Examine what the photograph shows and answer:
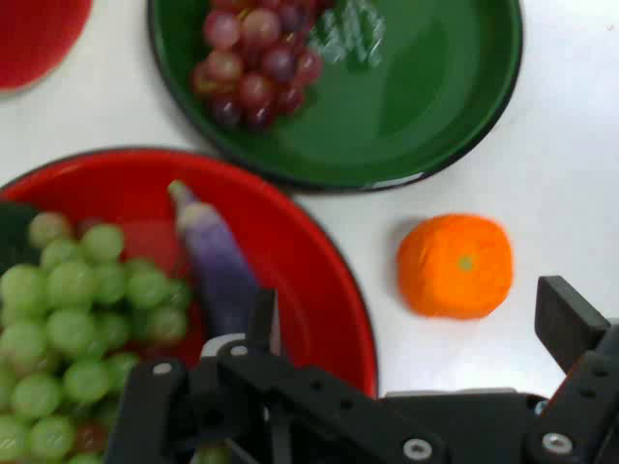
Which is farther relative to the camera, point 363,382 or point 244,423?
point 363,382

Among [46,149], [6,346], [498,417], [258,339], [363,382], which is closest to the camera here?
[498,417]

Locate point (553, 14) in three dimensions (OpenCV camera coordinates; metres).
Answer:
(0.159, -0.142, 0.386)

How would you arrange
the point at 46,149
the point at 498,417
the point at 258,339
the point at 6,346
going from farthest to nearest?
the point at 46,149 > the point at 6,346 > the point at 258,339 > the point at 498,417

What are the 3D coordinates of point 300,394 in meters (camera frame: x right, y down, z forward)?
(-0.002, 0.031, 0.112)

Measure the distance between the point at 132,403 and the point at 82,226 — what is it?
0.207 metres

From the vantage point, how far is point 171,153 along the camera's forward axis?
0.314 meters

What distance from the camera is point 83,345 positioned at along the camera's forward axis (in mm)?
263

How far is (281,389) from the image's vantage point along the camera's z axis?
0.114 m

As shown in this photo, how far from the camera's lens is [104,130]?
348 mm

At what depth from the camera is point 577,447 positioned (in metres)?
0.091

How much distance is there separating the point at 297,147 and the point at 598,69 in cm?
20.3

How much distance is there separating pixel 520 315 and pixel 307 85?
186 millimetres

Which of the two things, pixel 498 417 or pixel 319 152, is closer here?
pixel 498 417

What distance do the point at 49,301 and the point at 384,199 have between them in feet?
0.626

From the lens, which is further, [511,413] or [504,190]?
[504,190]

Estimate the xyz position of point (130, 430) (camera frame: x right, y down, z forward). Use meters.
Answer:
(-0.032, 0.036, 0.106)

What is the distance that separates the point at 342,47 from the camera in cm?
36.5

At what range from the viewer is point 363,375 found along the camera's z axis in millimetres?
301

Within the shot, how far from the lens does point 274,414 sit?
0.386ft

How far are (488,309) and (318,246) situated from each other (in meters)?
0.093

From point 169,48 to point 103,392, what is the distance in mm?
191

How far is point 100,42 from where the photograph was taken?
35.9cm
